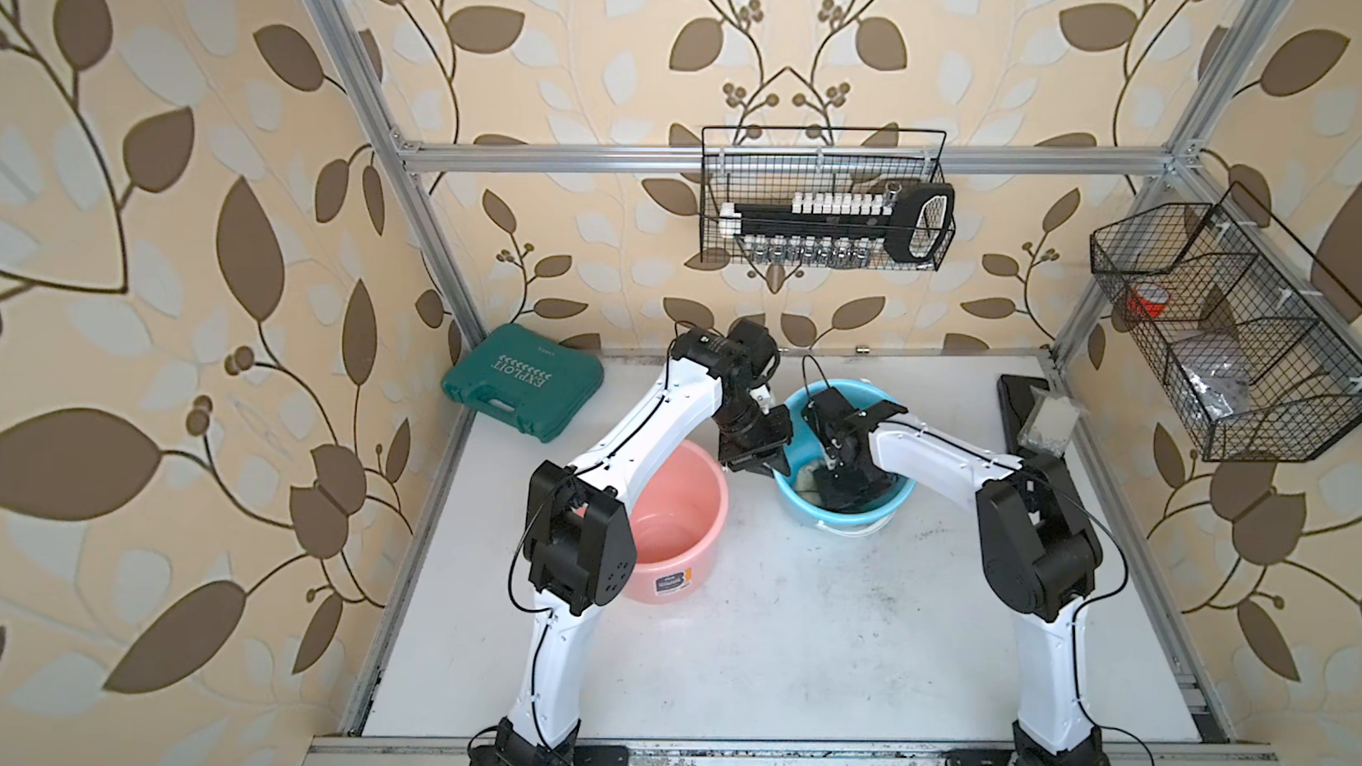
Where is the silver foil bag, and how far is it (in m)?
(1222, 386), 0.735 m
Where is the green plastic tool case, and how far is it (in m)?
(537, 380), 1.116 m
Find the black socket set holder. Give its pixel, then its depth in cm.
(807, 228), 85.7 cm
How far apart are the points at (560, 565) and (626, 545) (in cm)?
6.6
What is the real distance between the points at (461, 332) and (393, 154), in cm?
36.4
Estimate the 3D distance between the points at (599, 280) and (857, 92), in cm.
54.6
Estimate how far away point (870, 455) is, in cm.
72.3
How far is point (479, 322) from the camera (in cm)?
119.7
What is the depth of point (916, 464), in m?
0.660
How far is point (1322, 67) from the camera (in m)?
0.715
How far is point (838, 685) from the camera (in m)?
0.830
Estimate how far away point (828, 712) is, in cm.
81.4
